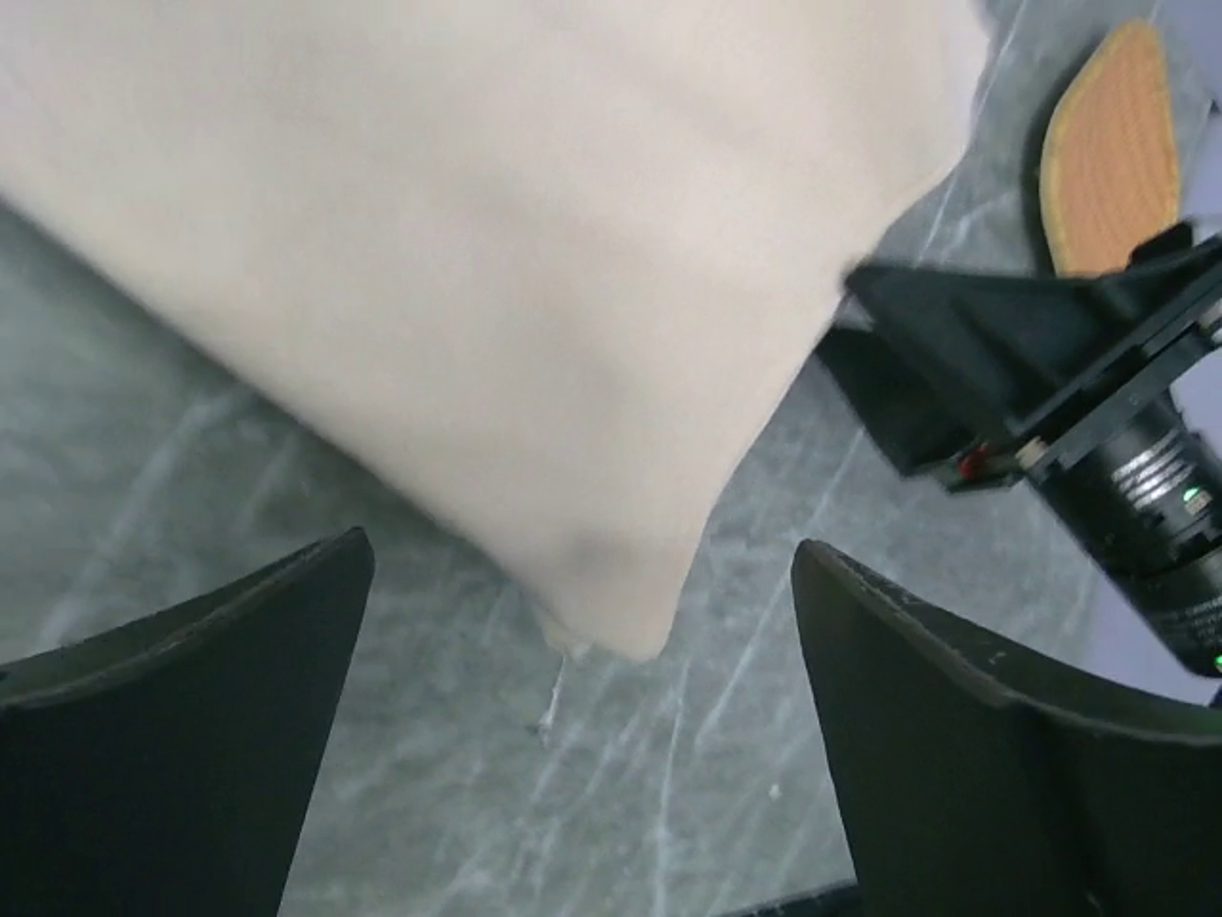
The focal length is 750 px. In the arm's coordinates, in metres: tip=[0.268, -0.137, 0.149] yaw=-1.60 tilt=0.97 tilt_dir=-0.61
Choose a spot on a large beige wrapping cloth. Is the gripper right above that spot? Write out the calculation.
Large beige wrapping cloth: pixel (527, 247)
Spot straight below the gripper: (343, 473)
Offset right in the picture ≈ 0.035 m
Offset up in the picture ≈ 0.072 m
Picture right, in the arm's axes = (cos(yaw), sin(yaw)) = (cos(-1.60), sin(-1.60)) = (-0.029, -1.000)
Picture up, in the arm's axes = (-sin(yaw), cos(yaw)) = (1.000, -0.029)
Move = offset right × picture right + offset up × picture up = 0.035 × (-0.029, -1.000) + 0.072 × (1.000, -0.029) = (0.071, -0.037) m
New position = tip + move = (0.268, -0.137) + (0.071, -0.037) = (0.339, -0.174) m
Length of the move = √(0.071² + (-0.037)²) = 0.080 m
Lined up (within 0.02 m)? 0.080 ≥ 0.02, so no
